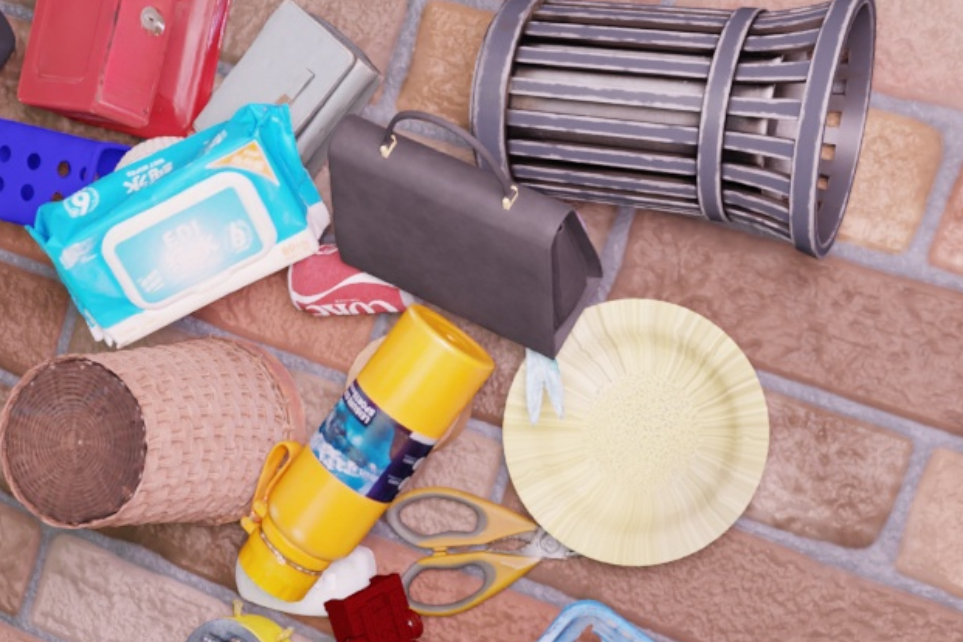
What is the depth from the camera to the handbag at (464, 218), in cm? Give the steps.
Opposite edges: (328, 144), (601, 277)
True size parallel to the image plane: about 19.7 cm
Size in the image = sqrt((601 - 328)^2 + (277 - 144)^2) = 304 px
Focal length: about 1420 px
Depth = focal length * true size / size in the image = 1420 * 19.7 / 304 = 92.0 cm
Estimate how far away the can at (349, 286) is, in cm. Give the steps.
Opposite edges: (312, 253), (399, 313)
True size parallel to the image plane: about 8.0 cm
Size in the image = sqrt((399 - 312)^2 + (313 - 253)^2) = 106 px
Depth = focal length * true size / size in the image = 1420 * 8.0 / 106 = 107.2 cm
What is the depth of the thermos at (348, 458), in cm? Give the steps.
Opposite edges: (449, 320), (246, 599)
True size parallel to the image plane: about 25.2 cm
Size in the image = sqrt((449 - 246)^2 + (599 - 320)^2) = 345 px
Depth = focal length * true size / size in the image = 1420 * 25.2 / 345 = 103.7 cm
